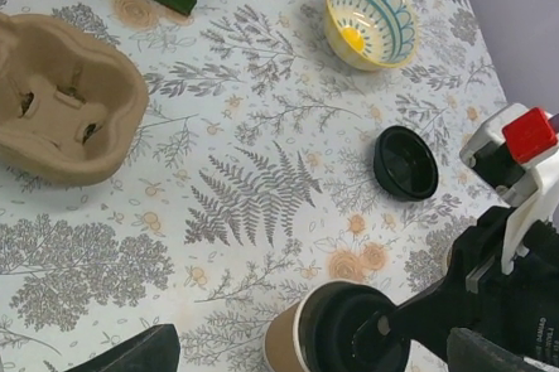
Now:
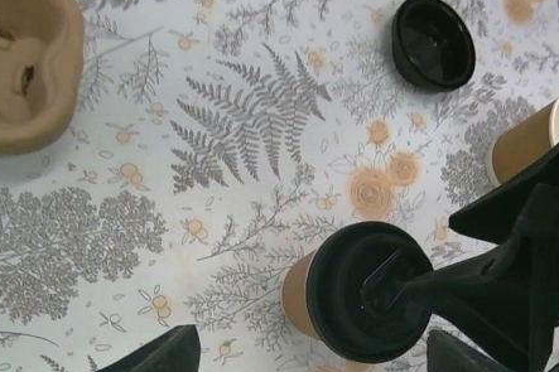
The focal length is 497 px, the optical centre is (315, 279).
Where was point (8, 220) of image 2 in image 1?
[42, 240]
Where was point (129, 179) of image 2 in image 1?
[149, 225]
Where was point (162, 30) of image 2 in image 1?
[196, 117]
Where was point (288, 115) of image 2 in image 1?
[286, 198]
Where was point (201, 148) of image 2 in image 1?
[212, 211]
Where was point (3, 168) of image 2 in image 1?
[48, 198]
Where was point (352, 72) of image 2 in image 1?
[340, 174]
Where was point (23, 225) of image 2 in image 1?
[54, 246]
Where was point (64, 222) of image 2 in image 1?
[89, 250]
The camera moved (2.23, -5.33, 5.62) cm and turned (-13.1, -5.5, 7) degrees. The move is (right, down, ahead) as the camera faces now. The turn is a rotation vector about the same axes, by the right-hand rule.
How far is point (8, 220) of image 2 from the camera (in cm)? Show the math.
Same point in image 1: (42, 240)
Lens distortion: small
Corrected for the turn = (42, 240) rotated by (13.1, 5.5, -7) degrees = (83, 158)
Shift in x = 83 - 8 = 75 px
Pixels from centre = 83 - 315 = -232 px
Depth = (focal length * move right - pixels from centre * move ahead) / shift = (497 * 2.23 - (-232) * 5.62) / 75 = (1108.31 - (-1303.84)) / 75 = 2412.15 / 75 = 32.2 cm
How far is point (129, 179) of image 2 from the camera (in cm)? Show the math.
Same point in image 1: (149, 225)
Lens distortion: small
Corrected for the turn = (149, 225) rotated by (13.1, 5.5, -7) degrees = (182, 127)
Shift in x = 182 - 129 = 53 px
Pixels from centre = 182 - 315 = -133 px
Depth = (focal length * move right - pixels from centre * move ahead) / shift = (497 * 2.23 - (-133) * 5.62) / 53 = (1108.31 - (-747.46)) / 53 = 1855.77 / 53 = 35.0 cm
